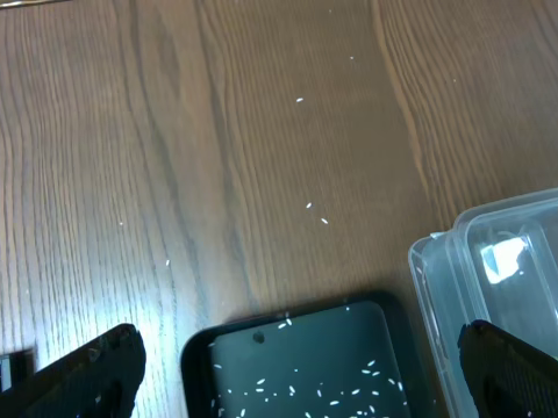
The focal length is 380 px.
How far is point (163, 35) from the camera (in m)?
0.391
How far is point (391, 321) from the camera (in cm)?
34.2
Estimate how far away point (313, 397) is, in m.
0.323
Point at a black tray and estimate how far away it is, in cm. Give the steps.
Location: (305, 352)
Edge pixels: (185, 388), (416, 351)
Span in pixels = √((416 − 185)² + (388 − 351)²) = 234 px
True span ≈ 20.2 cm
Distance = focal length × true span ÷ span in pixels = 380 × 20.2 ÷ 234 = 32.8 cm
